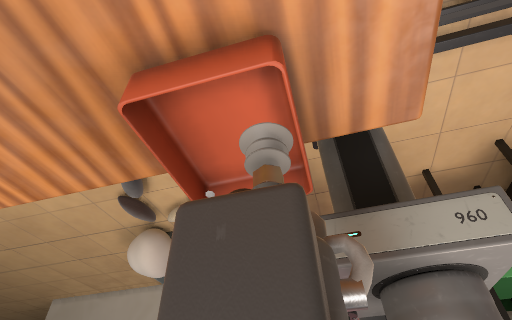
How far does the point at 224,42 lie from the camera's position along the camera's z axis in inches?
10.43

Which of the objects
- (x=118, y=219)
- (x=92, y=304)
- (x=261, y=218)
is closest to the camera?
(x=261, y=218)

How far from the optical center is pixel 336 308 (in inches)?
2.98

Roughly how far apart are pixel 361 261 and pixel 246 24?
22.5 centimetres

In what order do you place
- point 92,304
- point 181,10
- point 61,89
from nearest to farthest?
point 181,10, point 61,89, point 92,304

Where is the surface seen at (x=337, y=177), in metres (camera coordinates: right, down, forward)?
(0.227, 0.049, 0.817)

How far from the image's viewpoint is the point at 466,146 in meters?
1.48

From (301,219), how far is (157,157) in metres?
0.27

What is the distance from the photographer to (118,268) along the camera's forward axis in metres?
2.49

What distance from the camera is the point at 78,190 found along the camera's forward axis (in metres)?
0.42

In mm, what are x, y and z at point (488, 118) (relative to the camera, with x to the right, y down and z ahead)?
(1059, -189, 1340)

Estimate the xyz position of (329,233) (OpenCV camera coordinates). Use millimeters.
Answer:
(103, 103, 413)

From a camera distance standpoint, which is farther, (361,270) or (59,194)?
(59,194)

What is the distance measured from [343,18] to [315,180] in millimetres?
1441

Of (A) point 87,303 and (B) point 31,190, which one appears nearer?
(B) point 31,190

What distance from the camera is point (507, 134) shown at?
142.1 centimetres

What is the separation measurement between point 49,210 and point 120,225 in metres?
0.41

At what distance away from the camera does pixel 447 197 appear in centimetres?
40.0

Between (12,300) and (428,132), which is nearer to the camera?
(428,132)

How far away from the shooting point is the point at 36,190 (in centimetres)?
42.1

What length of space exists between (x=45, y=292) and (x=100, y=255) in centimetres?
116.6

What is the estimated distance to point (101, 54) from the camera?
27.0cm

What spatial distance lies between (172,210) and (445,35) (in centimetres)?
157.4
